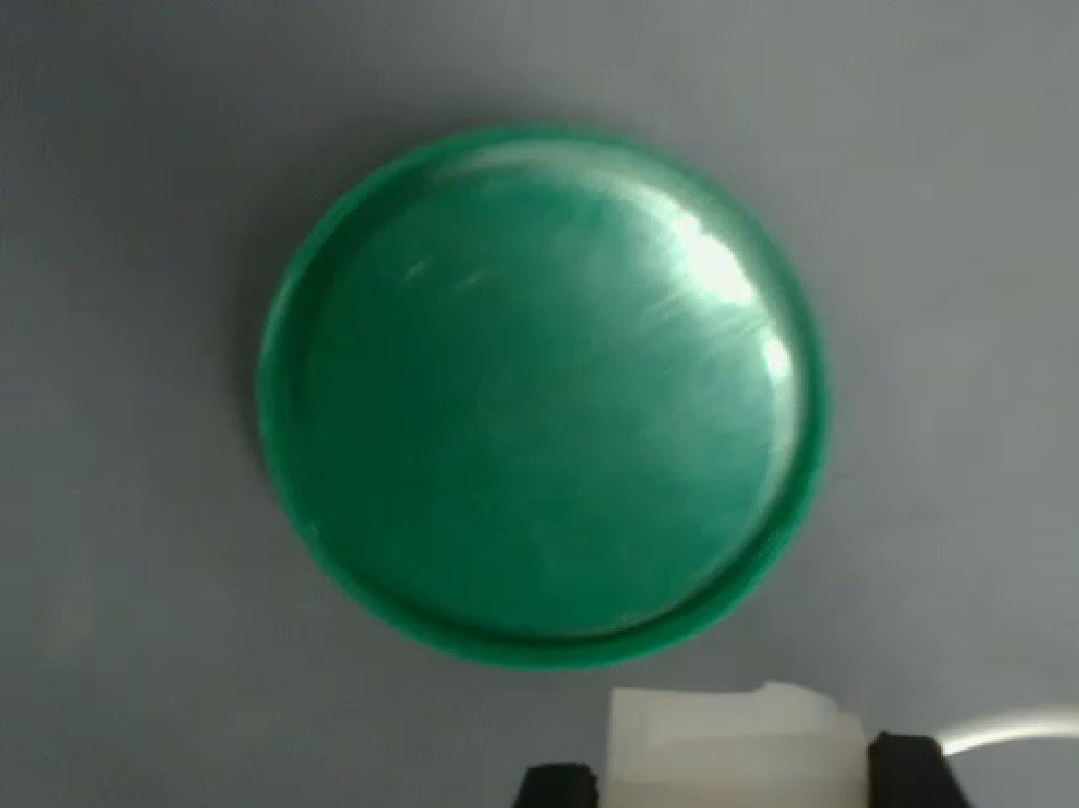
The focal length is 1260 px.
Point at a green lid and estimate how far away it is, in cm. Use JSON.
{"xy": [539, 353], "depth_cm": 18.8}
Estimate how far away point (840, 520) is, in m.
0.20
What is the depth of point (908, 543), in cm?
20.7
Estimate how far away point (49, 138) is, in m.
0.18
